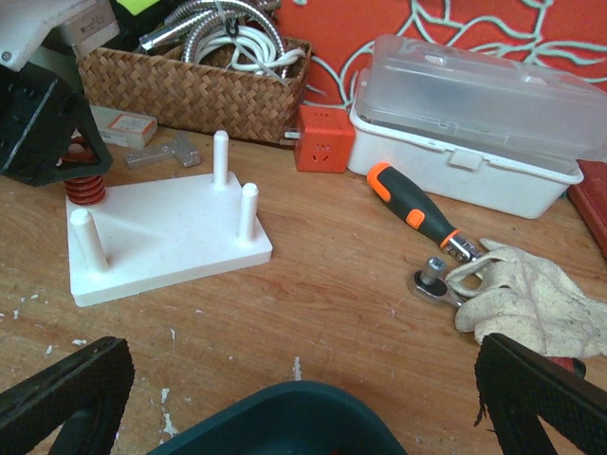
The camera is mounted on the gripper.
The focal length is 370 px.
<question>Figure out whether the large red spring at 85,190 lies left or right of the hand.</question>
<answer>left</answer>
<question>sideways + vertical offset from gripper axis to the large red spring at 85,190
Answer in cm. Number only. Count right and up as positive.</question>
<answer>(-18, -4)</answer>
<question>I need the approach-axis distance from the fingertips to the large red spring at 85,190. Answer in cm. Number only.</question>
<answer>21</answer>
